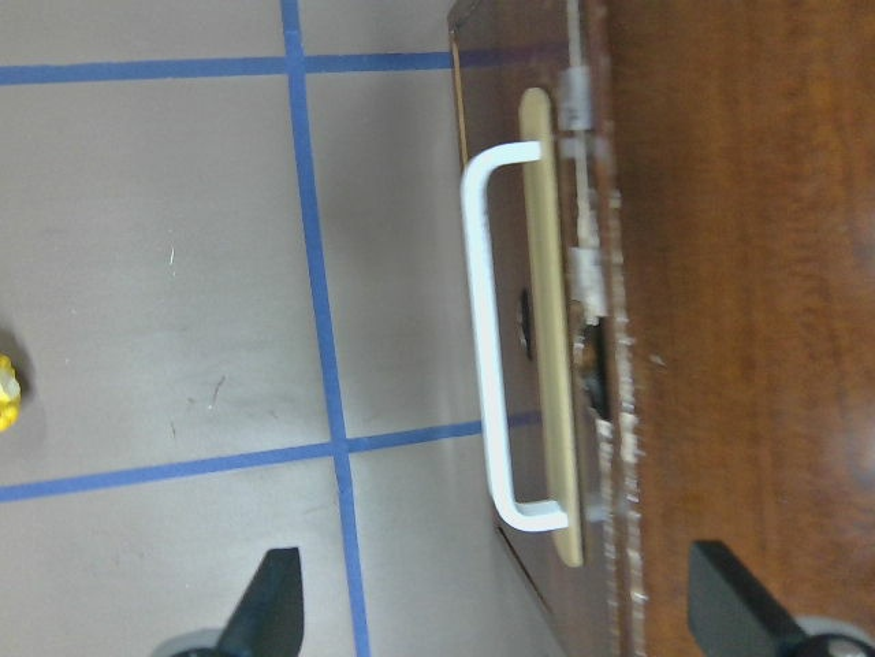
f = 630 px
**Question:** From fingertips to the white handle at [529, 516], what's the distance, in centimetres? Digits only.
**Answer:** 12.1

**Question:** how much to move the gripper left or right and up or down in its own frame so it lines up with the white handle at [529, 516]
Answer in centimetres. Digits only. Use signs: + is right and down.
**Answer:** 2.5, 3.6

